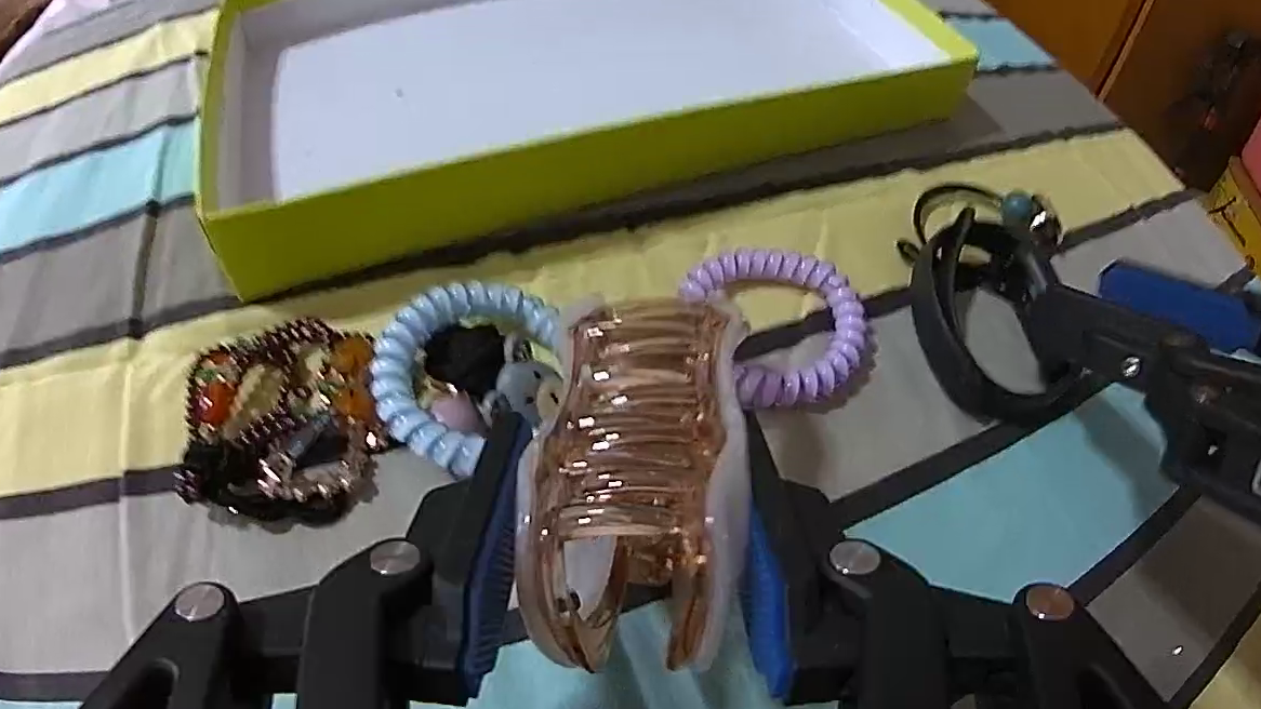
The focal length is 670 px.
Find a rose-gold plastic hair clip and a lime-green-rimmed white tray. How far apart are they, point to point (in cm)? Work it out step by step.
Rose-gold plastic hair clip: at (633, 484), depth ≈ 8.7 cm
Lime-green-rimmed white tray: at (470, 79), depth ≈ 23.8 cm
Offset in the image plane ≈ 11.4 cm
Depth offset = 23.8 − 8.7 = 15.1 cm
Total distance = √(offset in the image plane² + depth offset²) = √(11.4² + 15.1²) = 18.9 cm
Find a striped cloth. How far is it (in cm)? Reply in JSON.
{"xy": [80, 176], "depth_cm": 19.7}
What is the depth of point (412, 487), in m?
0.14
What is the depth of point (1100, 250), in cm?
21.0
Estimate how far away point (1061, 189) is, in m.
0.23
